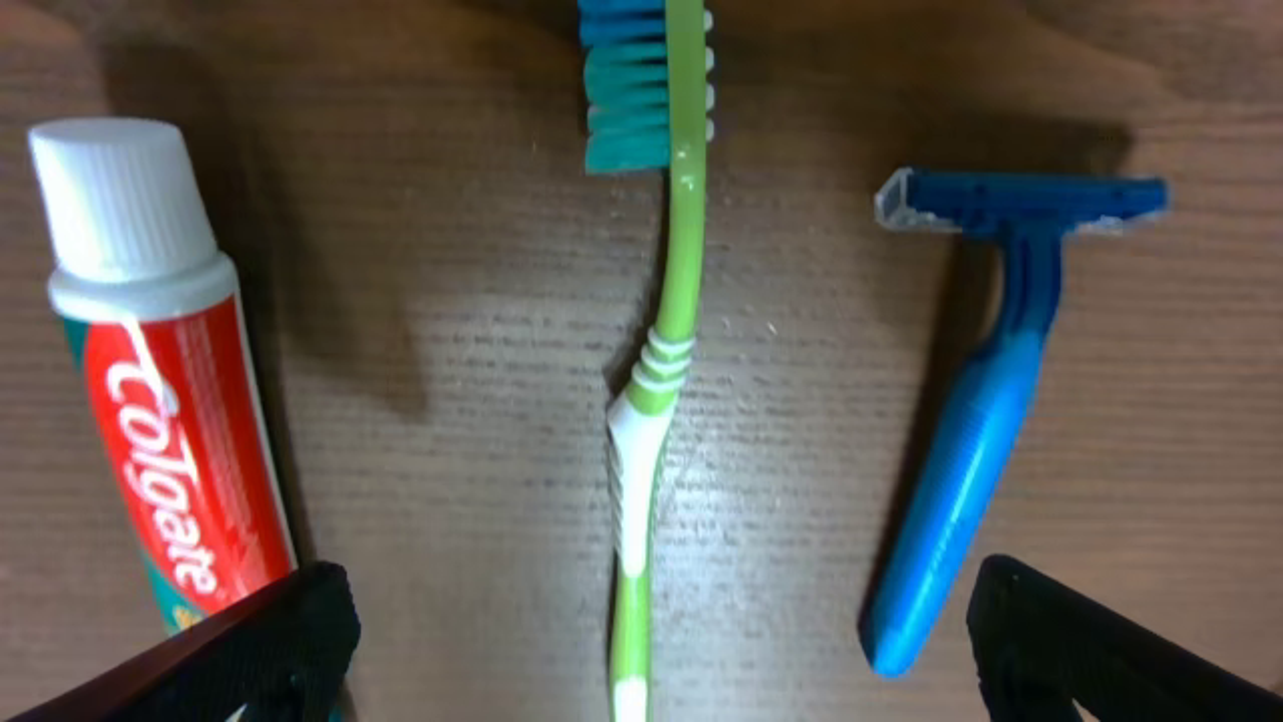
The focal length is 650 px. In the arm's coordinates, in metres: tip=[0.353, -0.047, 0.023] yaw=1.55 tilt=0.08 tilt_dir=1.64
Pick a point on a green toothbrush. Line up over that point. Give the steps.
Green toothbrush: at (658, 382)
Where the gripper would land: (631, 493)
Gap right in the image ≈ 0.005 m
Gap up in the image ≈ 0.021 m
Image right, in the arm's axes = (cos(yaw), sin(yaw)) = (cos(1.55), sin(1.55)) = (0.021, 1.000)
Image up, in the arm's axes = (-sin(yaw), cos(yaw)) = (-1.000, 0.021)
Move = gap right × image right + gap up × image up = 0.005 × (0.021, 1.000) + 0.021 × (-1.000, 0.021) = (-0.021, 0.005) m
New position = tip + move = (0.353, -0.047) + (-0.021, 0.005) = (0.332, -0.042) m
Distance to move = √((-0.021)² + 0.005²) = 0.022 m
Lined up to begin with (within 0.02 m)? 0.022 ≥ 0.02, so no
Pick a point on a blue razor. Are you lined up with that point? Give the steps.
Blue razor: at (979, 462)
Where the gripper would land: (631, 493)
Gap right in the image ≈ 0.060 m
Gap up in the image ≈ 0.008 m
Image right, in the arm's axes = (cos(yaw), sin(yaw)) = (cos(1.55), sin(1.55)) = (0.021, 1.000)
Image up, in the arm's axes = (-sin(yaw), cos(yaw)) = (-1.000, 0.021)
Move = gap right × image right + gap up × image up = 0.060 × (0.021, 1.000) + 0.008 × (-1.000, 0.021) = (-0.007, 0.060) m
New position = tip + move = (0.353, -0.047) + (-0.007, 0.060) = (0.346, 0.013) m
Distance to move = √((-0.007)² + 0.060²) = 0.060 m
Lined up (within 0.02 m)? 0.060 ≥ 0.02, so no
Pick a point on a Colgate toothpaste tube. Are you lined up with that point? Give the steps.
Colgate toothpaste tube: at (155, 382)
Where the gripper would land: (631, 493)
Gap right in the image ≈ -0.067 m
Gap up in the image ≈ 0.030 m
Image right, in the arm's axes = (cos(yaw), sin(yaw)) = (cos(1.55), sin(1.55)) = (0.021, 1.000)
Image up, in the arm's axes = (-sin(yaw), cos(yaw)) = (-1.000, 0.021)
Move = gap right × image right + gap up × image up = -0.067 × (0.021, 1.000) + 0.030 × (-1.000, 0.021) = (-0.031, -0.066) m
New position = tip + move = (0.353, -0.047) + (-0.031, -0.066) = (0.322, -0.113) m
Distance to move = √((-0.031)² + (-0.066)²) = 0.073 m
Lined up (within 0.02 m)? 0.073 ≥ 0.02, so no
